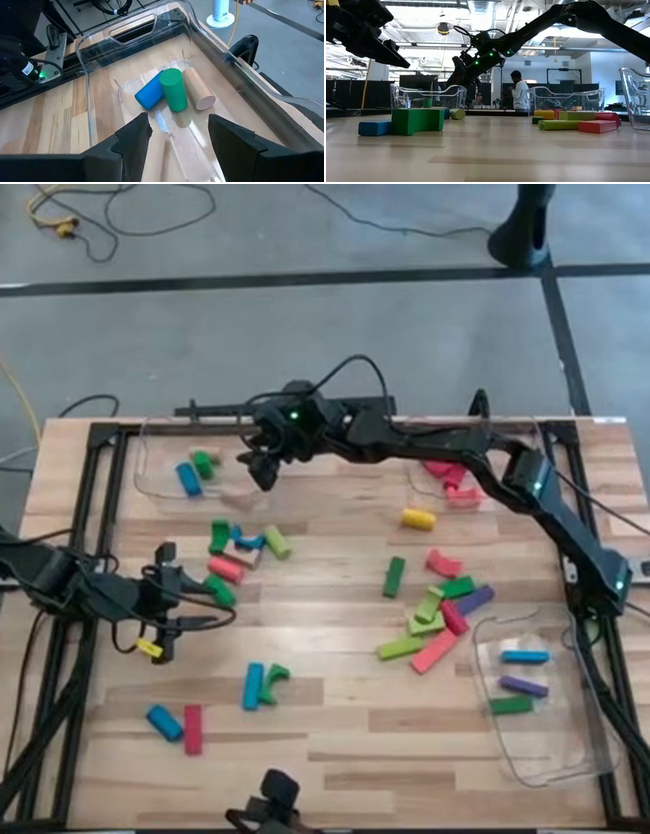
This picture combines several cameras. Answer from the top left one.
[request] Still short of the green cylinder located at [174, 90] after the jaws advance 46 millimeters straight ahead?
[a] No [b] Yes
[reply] b
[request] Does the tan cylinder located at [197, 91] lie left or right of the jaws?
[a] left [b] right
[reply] b
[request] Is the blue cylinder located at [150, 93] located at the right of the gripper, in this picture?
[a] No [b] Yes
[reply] a
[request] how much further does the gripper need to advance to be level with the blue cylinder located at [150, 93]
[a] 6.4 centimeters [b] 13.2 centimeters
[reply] b
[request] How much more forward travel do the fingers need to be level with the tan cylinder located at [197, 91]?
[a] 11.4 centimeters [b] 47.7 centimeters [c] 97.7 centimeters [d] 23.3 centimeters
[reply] a
